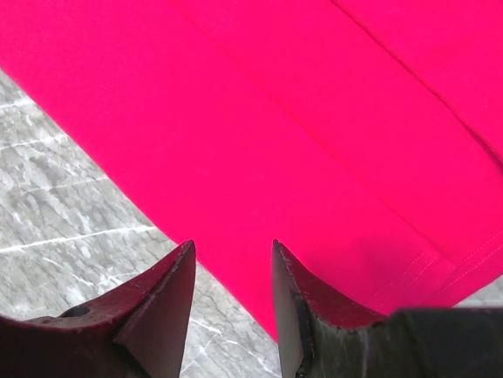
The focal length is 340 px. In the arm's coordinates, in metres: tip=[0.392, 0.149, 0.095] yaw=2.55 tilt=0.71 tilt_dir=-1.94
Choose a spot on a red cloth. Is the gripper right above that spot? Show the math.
Red cloth: pixel (344, 131)
Spot straight below the gripper: (258, 215)
Offset right in the image ≈ 0.052 m
Offset up in the image ≈ 0.054 m
Image right, in the arm's axes = (cos(yaw), sin(yaw)) = (cos(2.55), sin(2.55)) = (-0.830, 0.558)
Image up, in the arm's axes = (-sin(yaw), cos(yaw)) = (-0.558, -0.830)
Move = offset right × image right + offset up × image up = 0.052 × (-0.830, 0.558) + 0.054 × (-0.558, -0.830) = (-0.073, -0.016) m
Target = tip + move = (0.392, 0.149) + (-0.073, -0.016) = (0.319, 0.133) m
Length of the move = √((-0.073)² + (-0.016)²) = 0.075 m
Lined up (within 0.02 m)? 0.075 ≥ 0.02, so no
